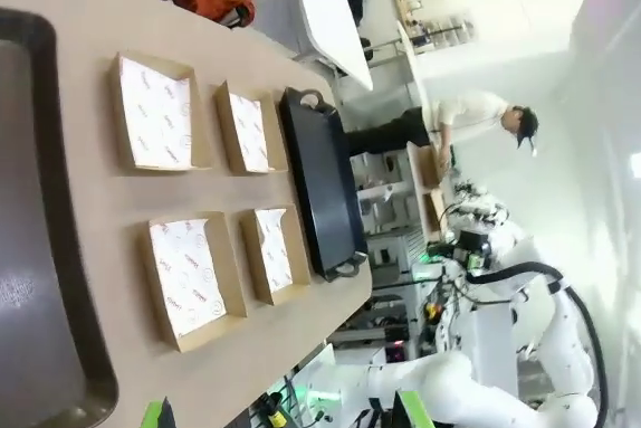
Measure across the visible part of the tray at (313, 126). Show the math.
Real size ≈ 42.7 cm
Edges: (305, 90), (344, 276)
Size in pixels = √((344 - 305)² + (276 - 90)²) = 190 px
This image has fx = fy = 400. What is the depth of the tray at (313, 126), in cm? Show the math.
Depth = focal length × real size / size in pixels = 400 × 42.7 / 190 = 89.9 cm
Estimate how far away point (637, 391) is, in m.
2.709
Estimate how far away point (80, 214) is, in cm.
34.6
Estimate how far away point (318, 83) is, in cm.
94.8
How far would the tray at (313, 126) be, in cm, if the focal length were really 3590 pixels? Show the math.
Depth = focal length × real size / size in pixels = 3590 × 42.7 / 190 = 806.8 cm
